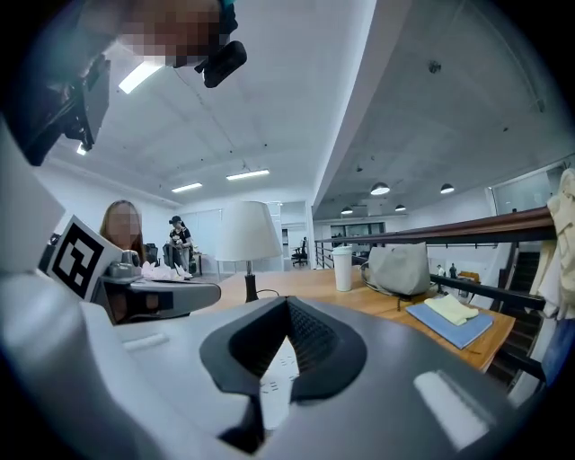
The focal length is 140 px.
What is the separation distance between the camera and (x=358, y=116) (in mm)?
1000

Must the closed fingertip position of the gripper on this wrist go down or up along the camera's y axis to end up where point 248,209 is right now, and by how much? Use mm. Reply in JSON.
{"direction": "up", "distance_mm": 108}

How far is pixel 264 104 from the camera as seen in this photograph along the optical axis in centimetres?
210.7

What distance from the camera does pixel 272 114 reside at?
2.37 metres

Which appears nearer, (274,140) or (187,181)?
(274,140)

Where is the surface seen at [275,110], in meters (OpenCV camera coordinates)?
(-0.250, -2.462, 2.280)

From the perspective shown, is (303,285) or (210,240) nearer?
(303,285)

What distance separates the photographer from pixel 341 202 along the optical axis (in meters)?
5.93

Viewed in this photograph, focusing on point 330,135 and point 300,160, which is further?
point 300,160

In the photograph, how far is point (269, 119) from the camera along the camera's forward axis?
2508mm

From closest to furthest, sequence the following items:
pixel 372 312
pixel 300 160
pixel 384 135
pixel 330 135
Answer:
1. pixel 372 312
2. pixel 330 135
3. pixel 384 135
4. pixel 300 160

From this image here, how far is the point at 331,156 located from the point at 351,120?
2.255 ft

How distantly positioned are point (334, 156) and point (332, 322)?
211.1 centimetres

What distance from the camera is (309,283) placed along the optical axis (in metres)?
0.69

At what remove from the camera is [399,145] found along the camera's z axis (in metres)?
2.62

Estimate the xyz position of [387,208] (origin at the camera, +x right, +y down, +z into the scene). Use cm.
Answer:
(461.6, -95.4, 538.9)

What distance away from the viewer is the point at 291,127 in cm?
273.0

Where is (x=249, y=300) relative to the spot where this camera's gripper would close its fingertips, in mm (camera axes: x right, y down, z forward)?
(-116, 176, 293)

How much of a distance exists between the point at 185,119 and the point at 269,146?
218.9cm

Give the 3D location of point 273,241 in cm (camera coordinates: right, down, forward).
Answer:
(-3.9, 3.3, 38.3)

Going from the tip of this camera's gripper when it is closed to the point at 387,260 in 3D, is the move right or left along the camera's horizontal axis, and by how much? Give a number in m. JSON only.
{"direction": "right", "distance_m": 0.406}

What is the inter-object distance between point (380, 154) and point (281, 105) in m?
2.99

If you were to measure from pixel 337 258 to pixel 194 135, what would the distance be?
404.6 centimetres

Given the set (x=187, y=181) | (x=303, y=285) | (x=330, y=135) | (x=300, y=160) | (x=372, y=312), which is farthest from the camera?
(x=187, y=181)

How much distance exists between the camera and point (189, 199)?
493.7 centimetres

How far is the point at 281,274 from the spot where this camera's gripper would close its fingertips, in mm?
893

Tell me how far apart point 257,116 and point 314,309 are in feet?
11.33
